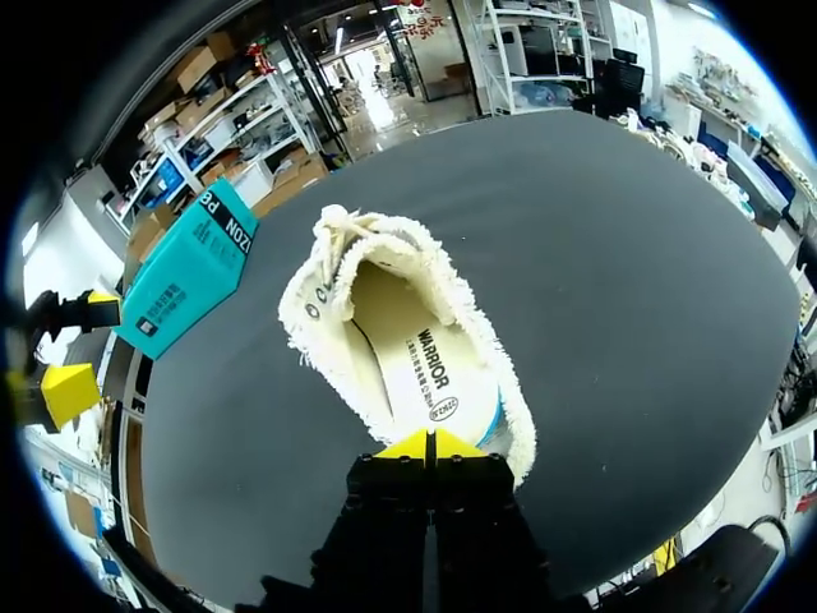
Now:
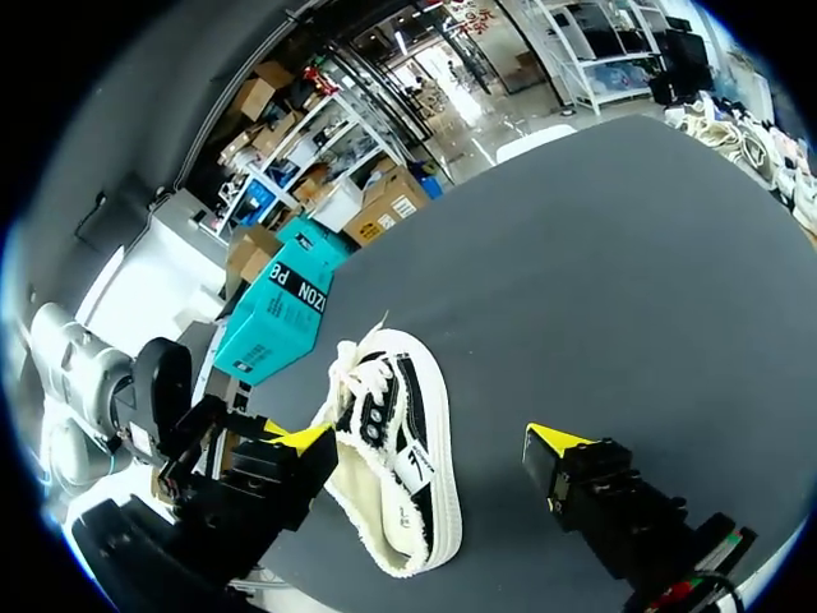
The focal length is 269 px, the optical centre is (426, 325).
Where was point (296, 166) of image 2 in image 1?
[211, 148]
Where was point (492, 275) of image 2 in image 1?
[463, 189]
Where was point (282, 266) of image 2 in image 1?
[213, 195]
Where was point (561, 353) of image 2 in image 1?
[553, 231]
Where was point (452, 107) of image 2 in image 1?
[365, 111]
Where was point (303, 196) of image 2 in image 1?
[210, 180]
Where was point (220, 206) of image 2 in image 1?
[128, 187]
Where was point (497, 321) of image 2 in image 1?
[481, 215]
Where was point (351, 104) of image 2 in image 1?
[281, 88]
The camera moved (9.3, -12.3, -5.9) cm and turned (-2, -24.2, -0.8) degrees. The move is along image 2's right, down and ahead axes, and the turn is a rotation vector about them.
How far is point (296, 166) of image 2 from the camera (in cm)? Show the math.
Match in image 1: (211, 148)
Lens distortion: too large to triangulate
Depth ≈ 223.3 cm
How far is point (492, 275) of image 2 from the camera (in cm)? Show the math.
Match in image 1: (463, 189)
Lens distortion: too large to triangulate
Depth ≈ 31.9 cm
